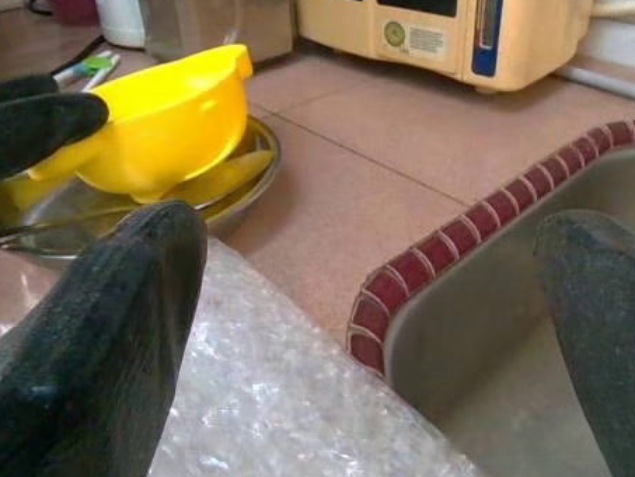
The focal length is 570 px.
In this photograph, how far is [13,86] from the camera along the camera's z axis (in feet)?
0.87

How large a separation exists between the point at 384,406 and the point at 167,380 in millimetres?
86

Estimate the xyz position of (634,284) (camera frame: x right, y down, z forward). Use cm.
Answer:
(4.1, 0.6, 7.3)

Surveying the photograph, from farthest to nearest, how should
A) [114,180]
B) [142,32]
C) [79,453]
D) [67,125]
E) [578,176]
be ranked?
[142,32], [578,176], [114,180], [67,125], [79,453]

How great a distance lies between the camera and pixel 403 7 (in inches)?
15.74

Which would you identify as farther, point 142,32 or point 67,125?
point 142,32

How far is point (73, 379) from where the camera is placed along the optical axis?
0.06 metres

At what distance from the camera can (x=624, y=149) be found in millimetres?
371

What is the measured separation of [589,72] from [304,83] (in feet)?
0.75

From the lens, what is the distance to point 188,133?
0.28 metres

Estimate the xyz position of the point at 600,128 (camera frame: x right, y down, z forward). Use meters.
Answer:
(0.196, -0.076, 0.378)

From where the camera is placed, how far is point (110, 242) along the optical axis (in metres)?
0.08

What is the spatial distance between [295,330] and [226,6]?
0.35 m

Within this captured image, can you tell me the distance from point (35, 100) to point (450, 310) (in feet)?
0.73

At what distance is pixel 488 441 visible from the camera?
363mm

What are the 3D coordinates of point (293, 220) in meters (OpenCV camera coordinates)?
(-0.013, -0.010, 0.309)

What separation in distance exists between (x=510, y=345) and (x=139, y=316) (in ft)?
1.15

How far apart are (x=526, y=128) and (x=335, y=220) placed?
0.552ft

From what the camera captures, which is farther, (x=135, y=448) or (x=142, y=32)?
(x=142, y=32)

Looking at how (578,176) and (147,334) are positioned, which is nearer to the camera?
(147,334)

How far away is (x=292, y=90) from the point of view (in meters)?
0.46

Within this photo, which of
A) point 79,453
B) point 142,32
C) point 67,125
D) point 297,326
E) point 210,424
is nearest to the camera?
point 79,453

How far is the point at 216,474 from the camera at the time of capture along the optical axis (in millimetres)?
148
